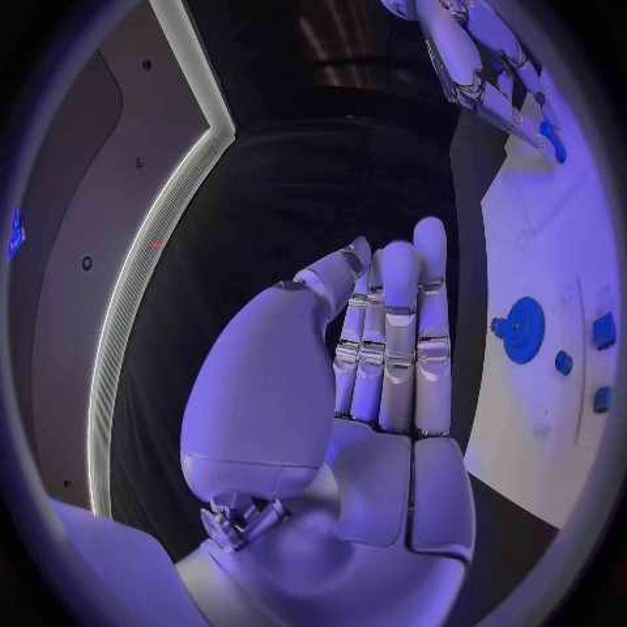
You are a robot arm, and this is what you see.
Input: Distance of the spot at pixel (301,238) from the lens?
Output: about 64.1 cm
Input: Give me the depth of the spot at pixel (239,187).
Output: about 84.9 cm
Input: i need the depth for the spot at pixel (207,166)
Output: about 101.4 cm
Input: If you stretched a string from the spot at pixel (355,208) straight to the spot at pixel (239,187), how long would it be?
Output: about 67.3 cm
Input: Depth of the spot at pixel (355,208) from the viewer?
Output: about 61.3 cm
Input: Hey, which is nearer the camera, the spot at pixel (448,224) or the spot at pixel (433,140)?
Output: the spot at pixel (448,224)
